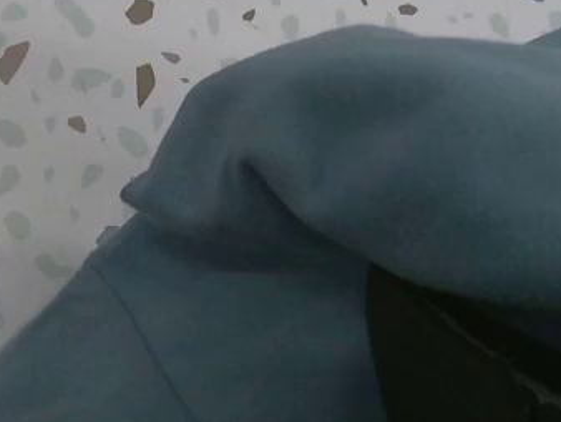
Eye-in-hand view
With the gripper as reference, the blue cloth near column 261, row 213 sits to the right.
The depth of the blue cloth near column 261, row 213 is 0.143 m.
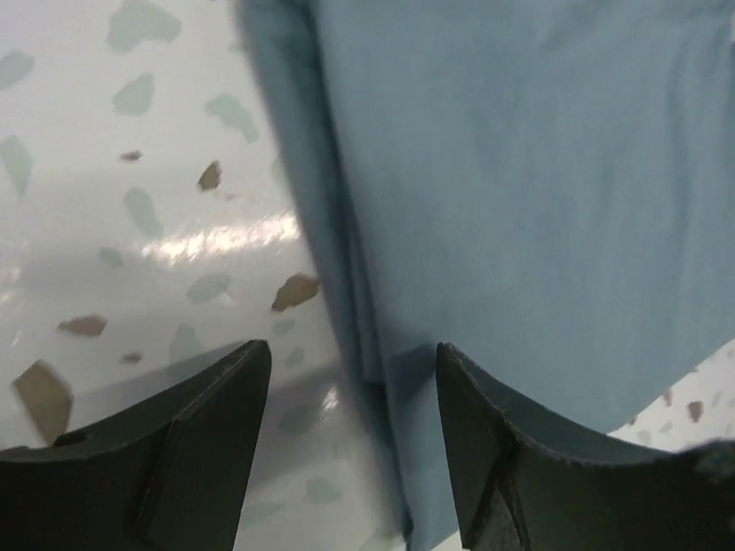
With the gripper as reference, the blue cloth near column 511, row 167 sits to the right.
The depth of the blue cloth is 0.200 m.
